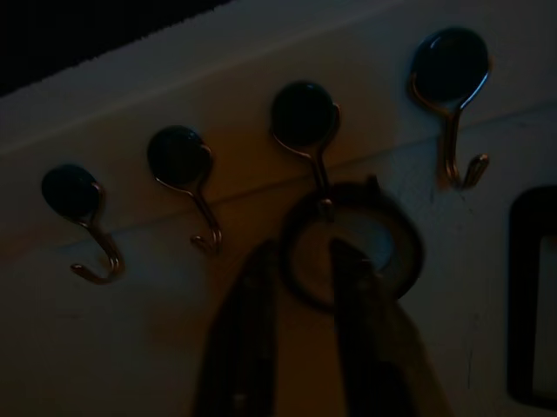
The estimated depth of point (294, 75) from the camera is 10.0 cm.
Measured in 3D, the distance from point (383, 314) to point (132, 83) is 9.7 cm.
Between point (383, 314) and point (177, 218), the greater distance from the camera belongs to point (177, 218).
